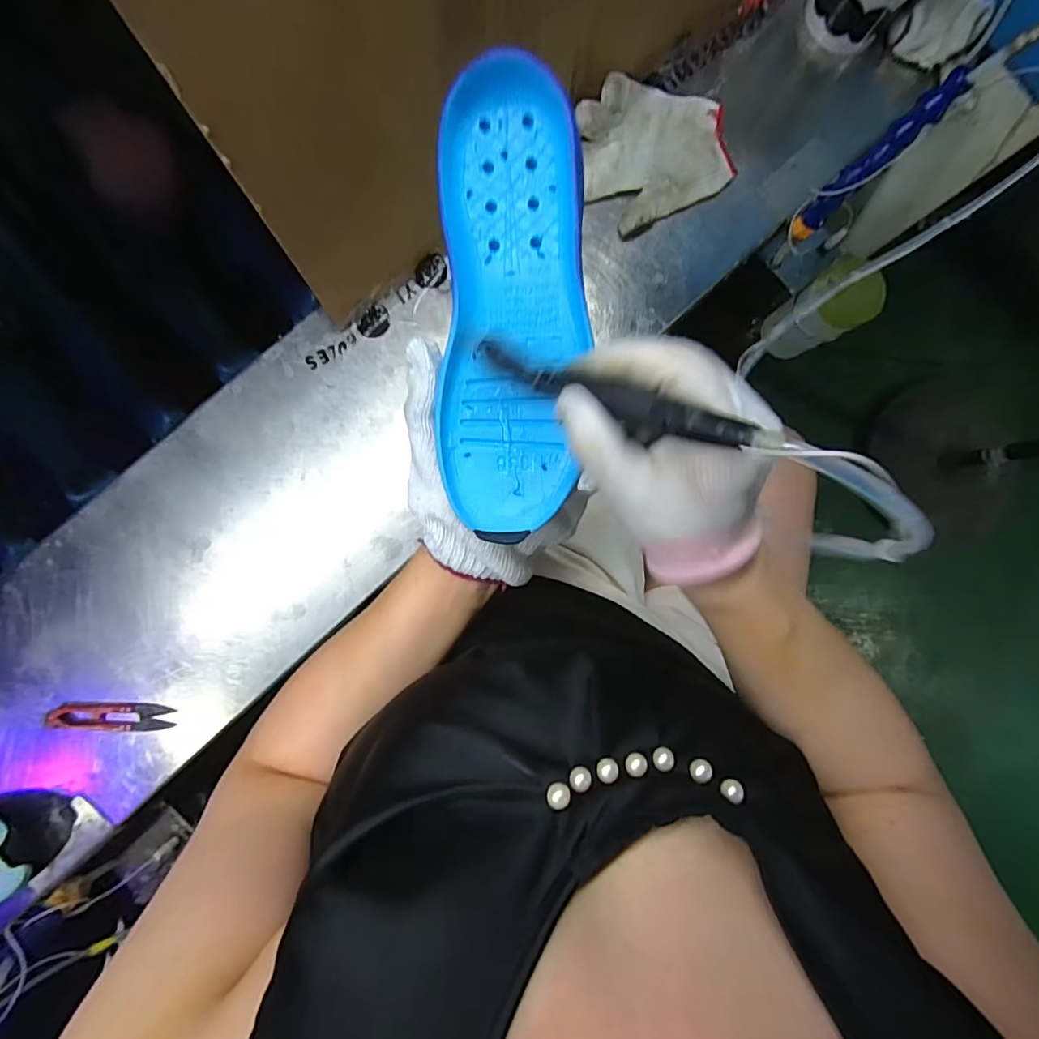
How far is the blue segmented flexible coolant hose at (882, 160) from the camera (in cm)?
44.2
